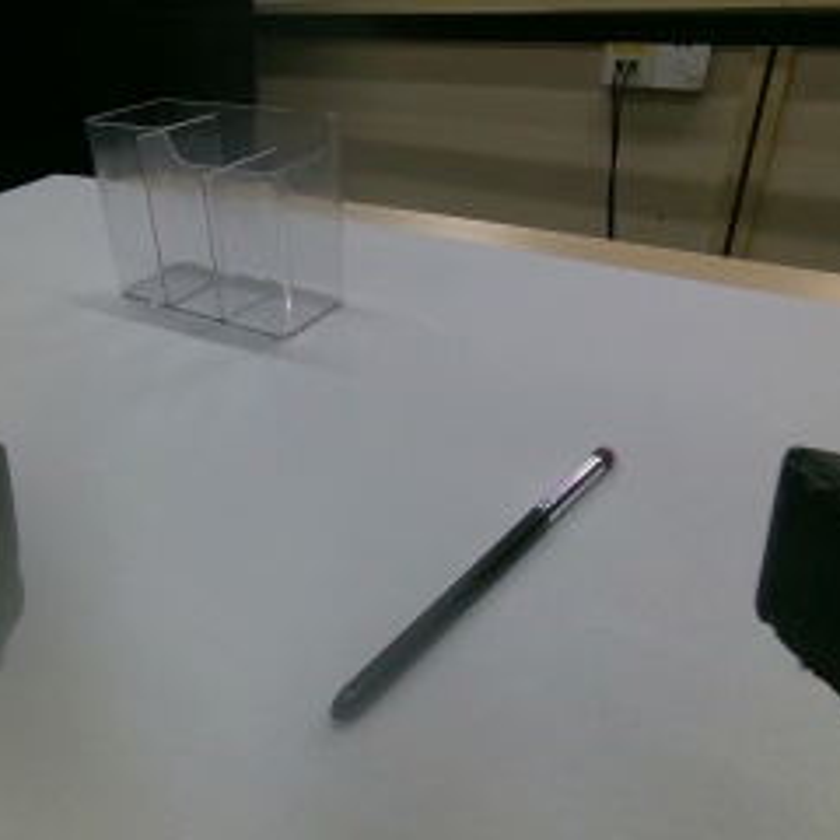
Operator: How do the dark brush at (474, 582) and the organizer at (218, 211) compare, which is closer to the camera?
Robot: The dark brush.
